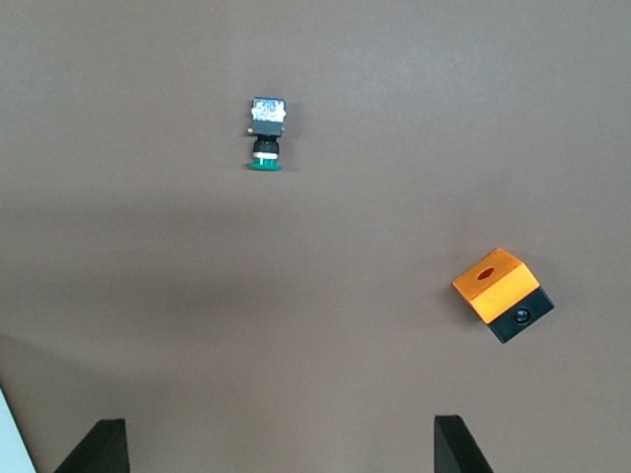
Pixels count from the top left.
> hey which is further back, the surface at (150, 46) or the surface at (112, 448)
The surface at (150, 46).
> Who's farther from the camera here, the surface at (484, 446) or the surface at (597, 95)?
The surface at (484, 446).
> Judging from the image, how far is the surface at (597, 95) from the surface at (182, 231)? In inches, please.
About 20.0 in.
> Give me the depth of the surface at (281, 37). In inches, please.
About 22.7 in.
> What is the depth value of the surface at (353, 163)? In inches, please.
About 23.9 in.
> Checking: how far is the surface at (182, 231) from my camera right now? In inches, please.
About 24.5 in.
